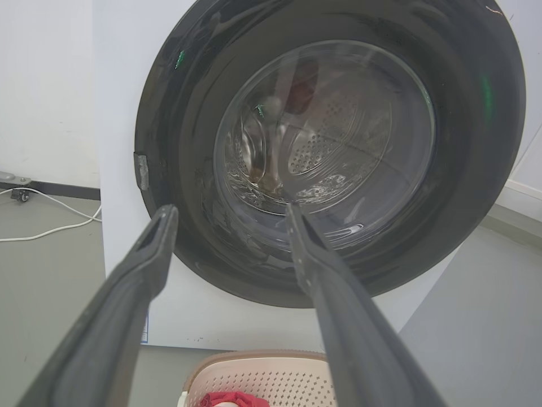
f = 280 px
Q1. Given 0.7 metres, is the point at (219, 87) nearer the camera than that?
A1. Yes.

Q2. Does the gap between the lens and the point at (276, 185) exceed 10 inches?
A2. Yes.

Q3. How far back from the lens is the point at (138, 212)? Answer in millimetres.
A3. 392 millimetres.

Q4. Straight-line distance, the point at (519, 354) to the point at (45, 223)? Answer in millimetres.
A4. 1503 millimetres.

